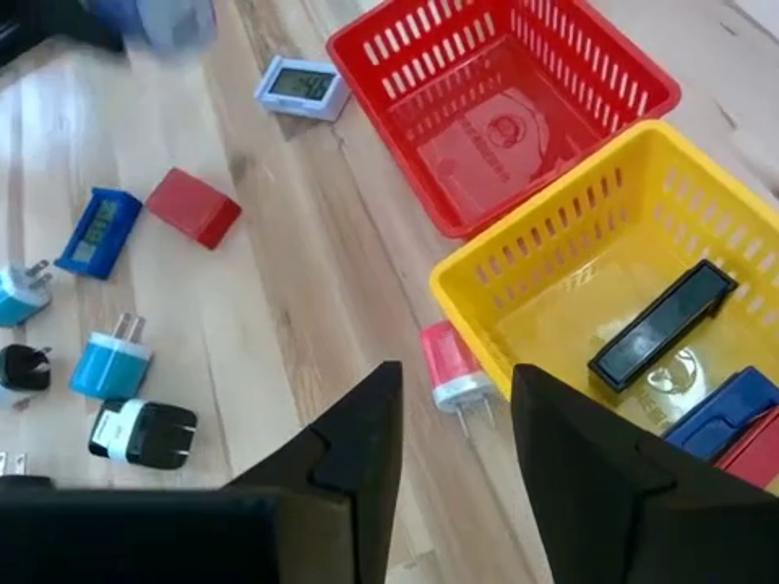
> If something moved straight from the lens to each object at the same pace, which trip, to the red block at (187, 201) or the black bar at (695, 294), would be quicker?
the black bar
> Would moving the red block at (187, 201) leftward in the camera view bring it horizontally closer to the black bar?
no
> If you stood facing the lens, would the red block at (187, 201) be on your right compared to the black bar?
yes
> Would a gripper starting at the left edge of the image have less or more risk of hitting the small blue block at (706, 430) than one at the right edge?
less
